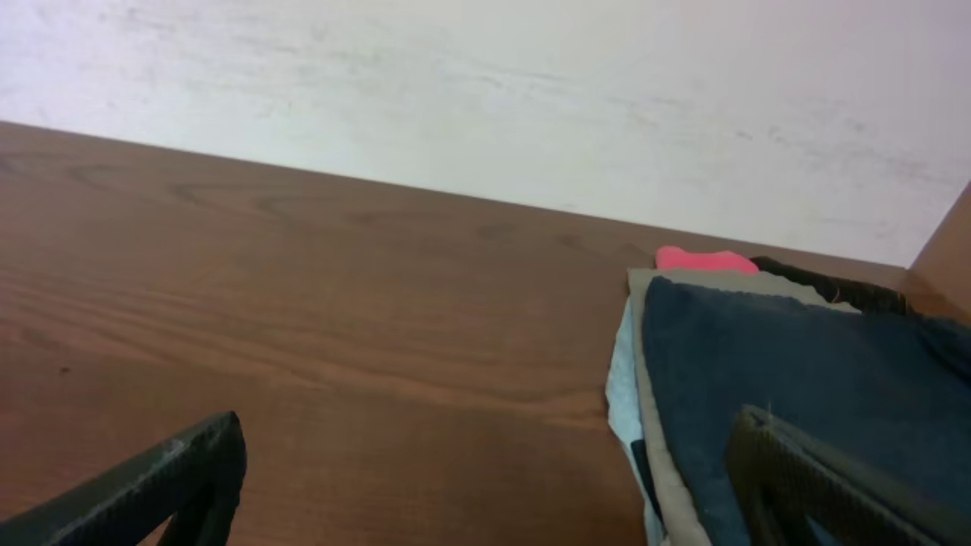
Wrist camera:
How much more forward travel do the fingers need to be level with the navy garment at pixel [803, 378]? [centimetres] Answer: 21.1 centimetres.
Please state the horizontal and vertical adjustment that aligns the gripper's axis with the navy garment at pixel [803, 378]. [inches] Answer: 8.9 inches right and 5.5 inches down.
